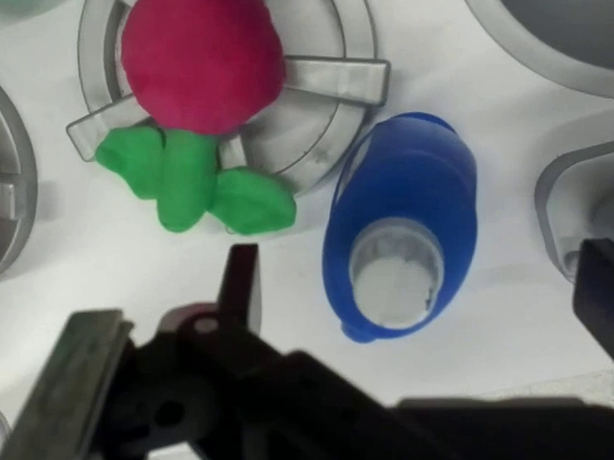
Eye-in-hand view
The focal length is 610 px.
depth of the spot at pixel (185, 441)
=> approx. 0.120 m
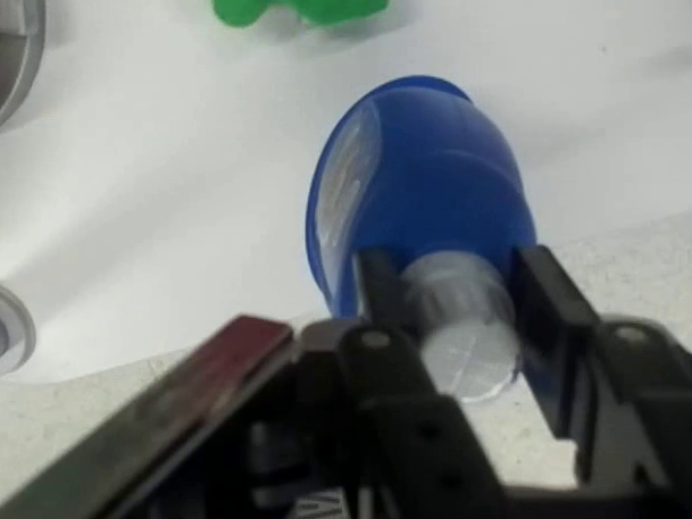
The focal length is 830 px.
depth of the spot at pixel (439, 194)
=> approx. 0.187 m
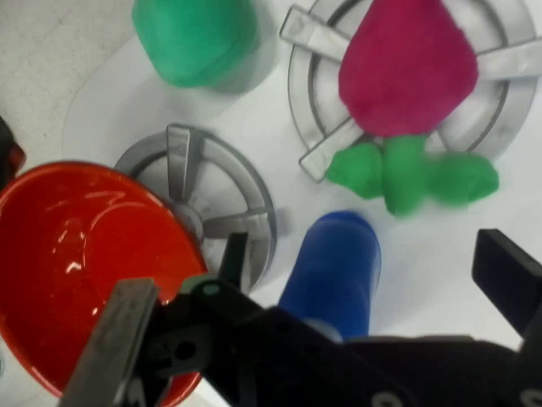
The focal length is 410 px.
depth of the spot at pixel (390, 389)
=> approx. 0.070 m
